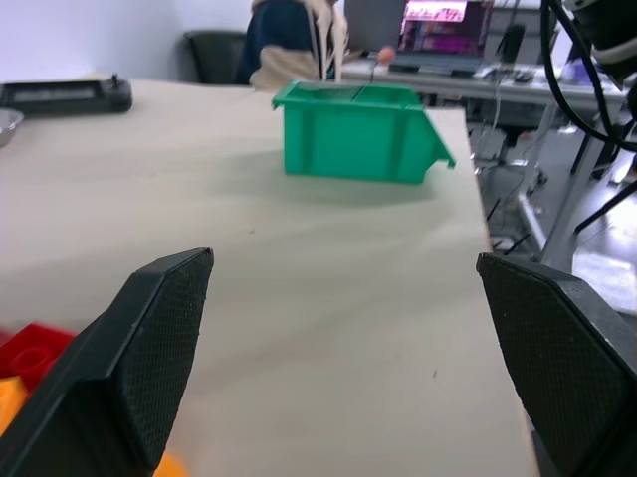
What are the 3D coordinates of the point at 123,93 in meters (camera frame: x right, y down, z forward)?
(-0.293, -0.221, 0.585)

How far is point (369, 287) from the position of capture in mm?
244

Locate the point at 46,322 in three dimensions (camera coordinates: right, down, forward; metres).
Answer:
(-0.146, 0.044, 0.208)

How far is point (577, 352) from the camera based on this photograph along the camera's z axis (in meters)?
0.066

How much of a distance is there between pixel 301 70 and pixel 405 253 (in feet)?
2.602

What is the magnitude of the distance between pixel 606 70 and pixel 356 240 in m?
0.237

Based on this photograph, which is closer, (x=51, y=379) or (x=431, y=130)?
(x=51, y=379)

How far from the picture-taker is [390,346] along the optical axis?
200 millimetres

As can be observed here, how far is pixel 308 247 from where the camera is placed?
287 millimetres

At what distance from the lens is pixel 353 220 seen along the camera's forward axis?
33.1 centimetres

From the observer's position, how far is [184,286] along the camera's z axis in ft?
0.271

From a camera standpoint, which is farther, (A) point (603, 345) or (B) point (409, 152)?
(B) point (409, 152)

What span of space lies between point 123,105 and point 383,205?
45.5 cm

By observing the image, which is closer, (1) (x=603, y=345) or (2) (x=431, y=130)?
(1) (x=603, y=345)

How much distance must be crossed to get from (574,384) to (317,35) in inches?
38.63

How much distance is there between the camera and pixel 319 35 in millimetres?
906

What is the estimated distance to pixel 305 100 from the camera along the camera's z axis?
0.349 meters

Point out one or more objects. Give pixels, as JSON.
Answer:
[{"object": "teal bin", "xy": [358, 135]}]
